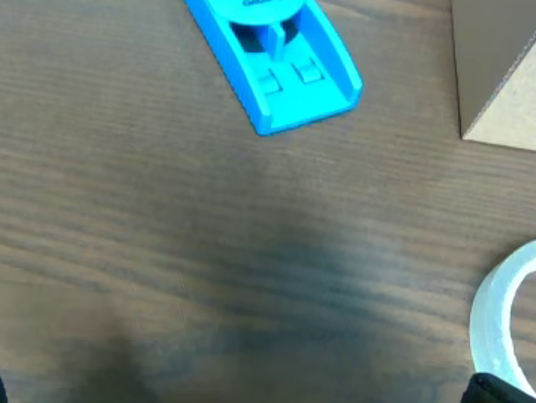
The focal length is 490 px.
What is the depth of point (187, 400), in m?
0.17
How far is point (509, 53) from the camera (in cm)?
19.5
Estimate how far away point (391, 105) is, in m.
0.24
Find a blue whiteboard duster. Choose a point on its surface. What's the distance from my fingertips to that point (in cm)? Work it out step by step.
Where the fingertips would meet: pixel (224, 399), depth ≈ 9.5 cm
Blue whiteboard duster: pixel (274, 41), depth ≈ 23.2 cm
Forward = object depth - fingertip depth = 23.2 - 9.5 = 13.7 cm
Right of the fingertips ≈ 2.2 cm
Down from the fingertips ≈ -12.3 cm
Total distance = √(forward² + right² + down²) = √(13.7² + 2.2² + (-12.3)²) = 18.5 cm
